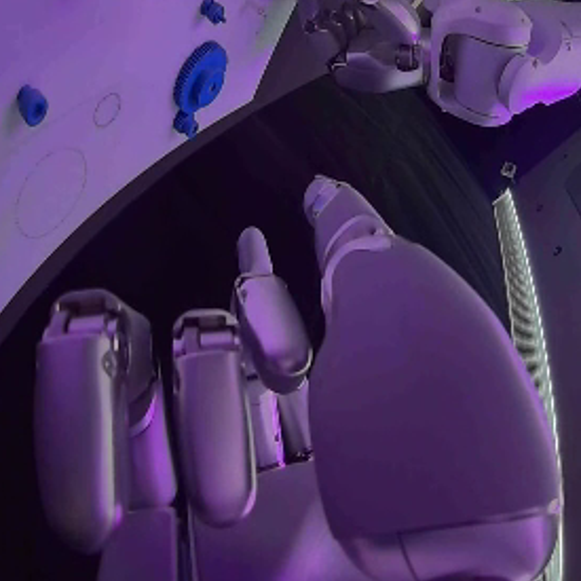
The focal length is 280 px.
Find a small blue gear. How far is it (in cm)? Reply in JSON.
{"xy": [201, 81], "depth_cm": 21.6}
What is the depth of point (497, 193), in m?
2.994
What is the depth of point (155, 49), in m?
0.155
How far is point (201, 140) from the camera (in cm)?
35.0
